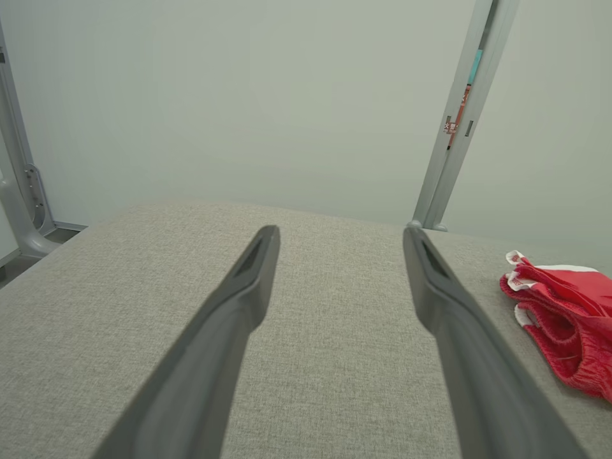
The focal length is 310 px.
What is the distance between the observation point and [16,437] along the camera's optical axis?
19.0 centimetres

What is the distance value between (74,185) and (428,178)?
0.915 m

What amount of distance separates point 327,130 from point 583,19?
1.806ft

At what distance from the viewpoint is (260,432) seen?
0.201 meters

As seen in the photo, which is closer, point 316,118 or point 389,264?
point 389,264

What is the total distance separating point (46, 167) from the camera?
0.837 meters

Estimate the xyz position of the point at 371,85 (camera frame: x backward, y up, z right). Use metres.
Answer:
(-0.641, 0.308, 0.139)

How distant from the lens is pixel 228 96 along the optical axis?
2.272ft

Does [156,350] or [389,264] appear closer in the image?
[156,350]

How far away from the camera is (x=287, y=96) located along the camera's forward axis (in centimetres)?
67.6

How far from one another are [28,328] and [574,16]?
3.057ft

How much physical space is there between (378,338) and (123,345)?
202 millimetres

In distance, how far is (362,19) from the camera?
0.587 meters

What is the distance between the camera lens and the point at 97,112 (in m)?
0.747

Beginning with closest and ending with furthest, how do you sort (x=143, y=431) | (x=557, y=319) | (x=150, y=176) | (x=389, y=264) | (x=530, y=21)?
(x=143, y=431) < (x=557, y=319) < (x=389, y=264) < (x=530, y=21) < (x=150, y=176)

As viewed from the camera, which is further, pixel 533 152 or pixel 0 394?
pixel 533 152

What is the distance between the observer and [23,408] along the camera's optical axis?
0.205 meters

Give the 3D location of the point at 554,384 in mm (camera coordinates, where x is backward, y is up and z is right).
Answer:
(-236, -127, 203)

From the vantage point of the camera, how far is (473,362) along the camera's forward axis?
0.062 metres

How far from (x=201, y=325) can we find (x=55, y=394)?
221 mm

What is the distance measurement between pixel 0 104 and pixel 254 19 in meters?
0.628

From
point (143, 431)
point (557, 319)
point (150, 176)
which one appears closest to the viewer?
point (143, 431)

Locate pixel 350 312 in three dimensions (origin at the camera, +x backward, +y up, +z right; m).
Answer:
(-0.289, -0.076, 0.042)
